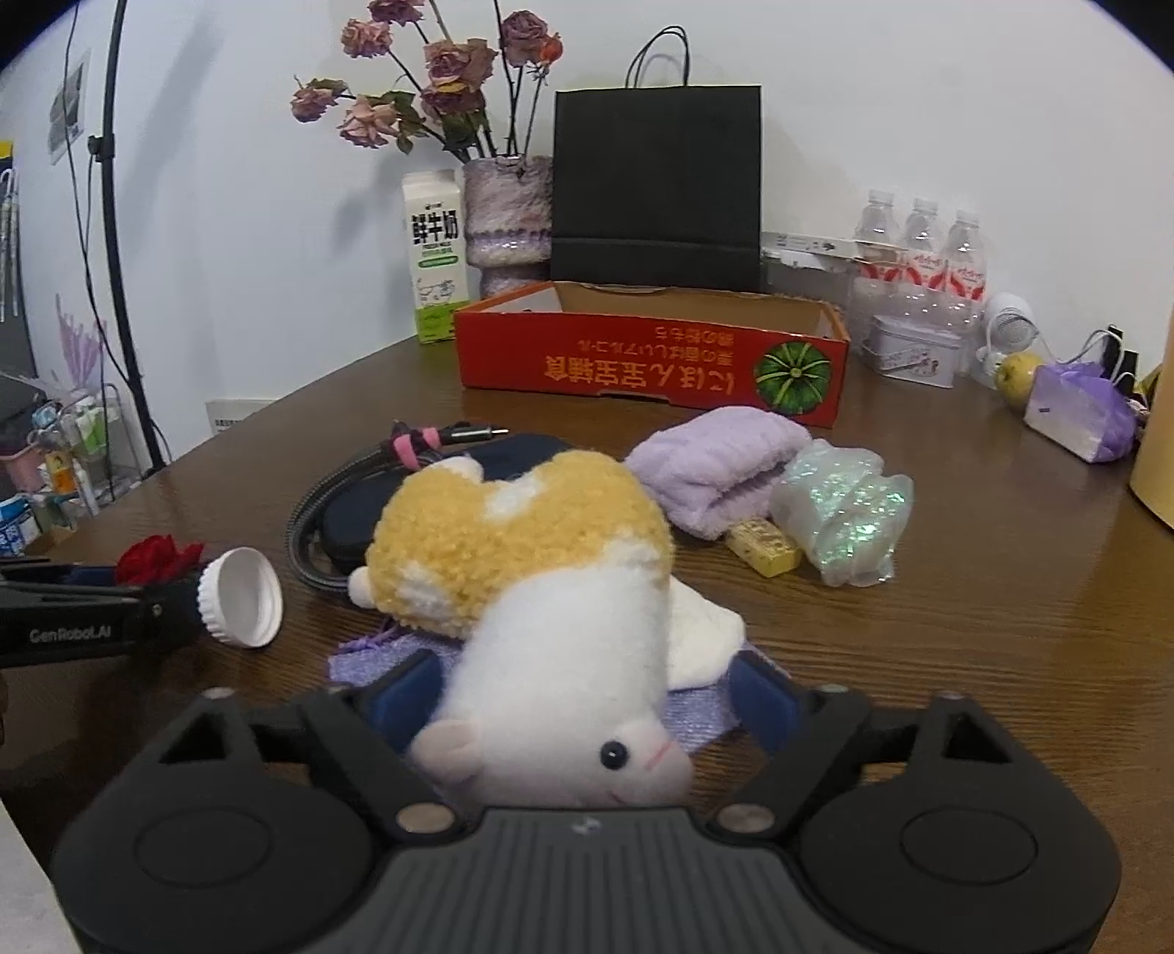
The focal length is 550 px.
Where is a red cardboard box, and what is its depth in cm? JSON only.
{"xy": [679, 346], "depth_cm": 38.7}
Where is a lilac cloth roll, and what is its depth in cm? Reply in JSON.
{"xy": [711, 472], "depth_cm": 23.2}
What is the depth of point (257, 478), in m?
0.334
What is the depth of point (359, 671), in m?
0.176
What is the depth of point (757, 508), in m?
0.251
